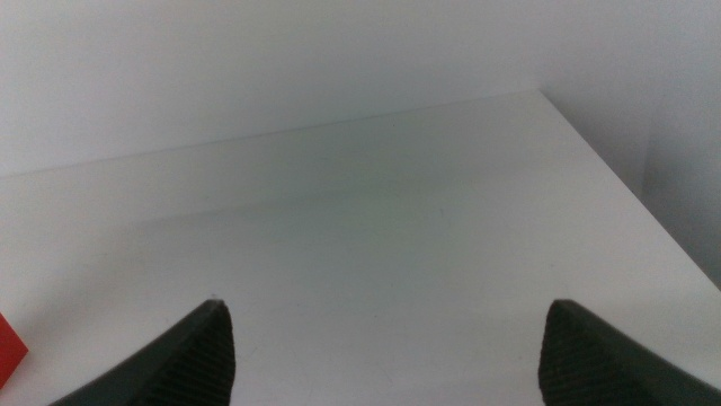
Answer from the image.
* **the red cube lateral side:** Left
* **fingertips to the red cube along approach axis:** 195 millimeters
